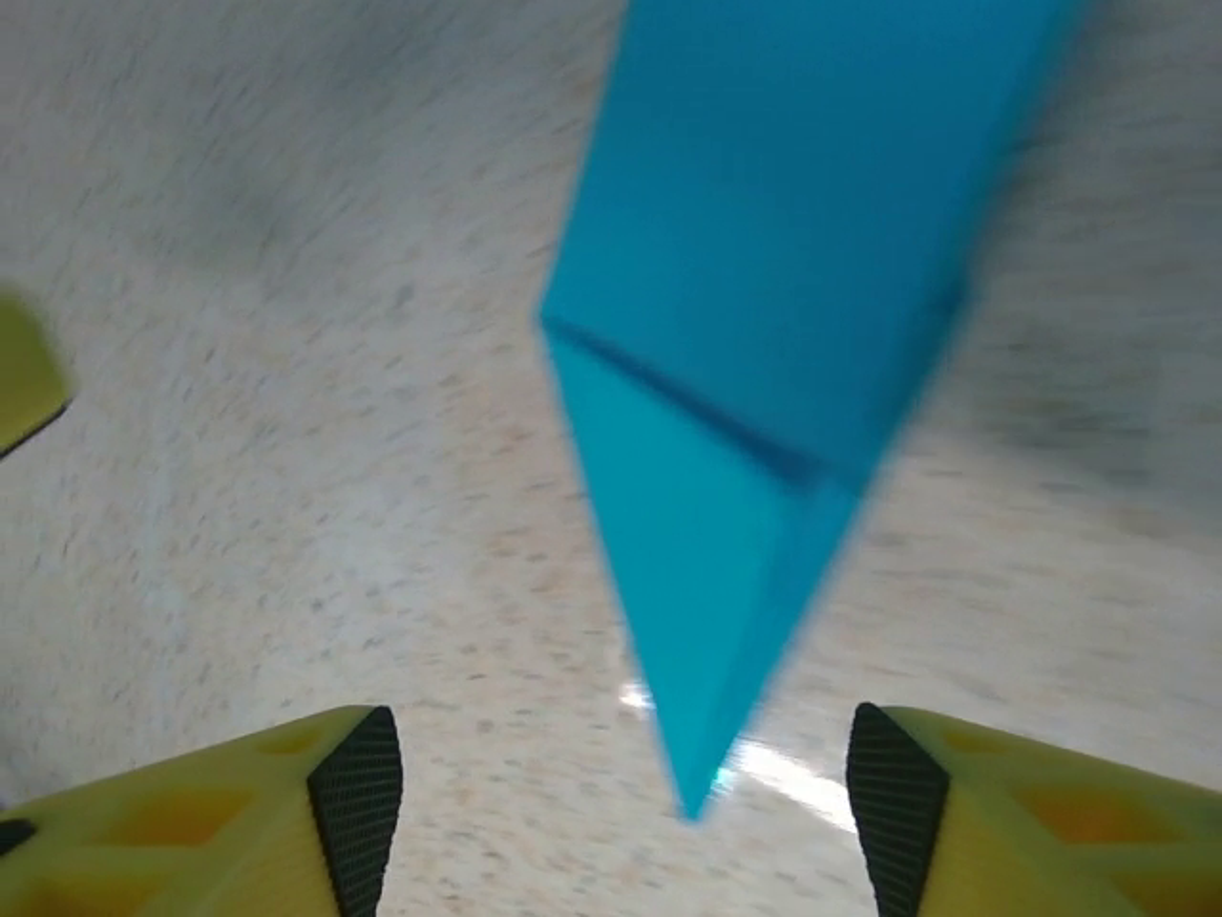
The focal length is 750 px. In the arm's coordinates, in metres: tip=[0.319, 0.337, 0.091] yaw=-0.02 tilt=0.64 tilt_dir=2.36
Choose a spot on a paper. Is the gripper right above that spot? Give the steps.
Paper: pixel (781, 344)
Where the gripper would land: (789, 618)
Error right in the image ≈ -0.001 m
Error up in the image ≈ 0.057 m
Image right, in the arm's axes = (cos(yaw), sin(yaw)) = (cos(-0.02), sin(-0.02)) = (1.000, -0.020)
Image up, in the arm's axes = (-sin(yaw), cos(yaw)) = (0.020, 1.000)
Move = error right × image right + error up × image up = -0.001 × (1.000, -0.020) + 0.057 × (0.020, 1.000) = (0.000, 0.057) m
Target = tip + move = (0.319, 0.337) + (0.000, 0.057) = (0.319, 0.394) m
Length of the move = √(0.000² + 0.057²) = 0.057 m
Lined up (within 0.02 m)? 0.057 ≥ 0.02, so no
